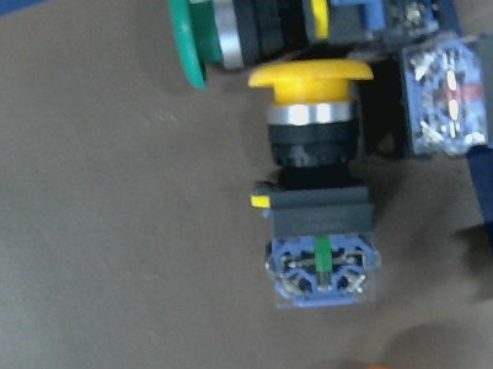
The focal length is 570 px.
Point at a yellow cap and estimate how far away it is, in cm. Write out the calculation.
Location: (317, 80)
Edges: (309, 60), (311, 102)
Apparent span = sqrt((311 - 309)**2 + (102 - 60)**2) = 42 px
Real span ~ 1.2 cm
Depth = focal length * real span / apparent span = 570 * 1.2 / 42 = 16.3 cm
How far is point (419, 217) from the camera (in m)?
0.211
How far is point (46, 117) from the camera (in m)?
0.195
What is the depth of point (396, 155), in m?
0.206
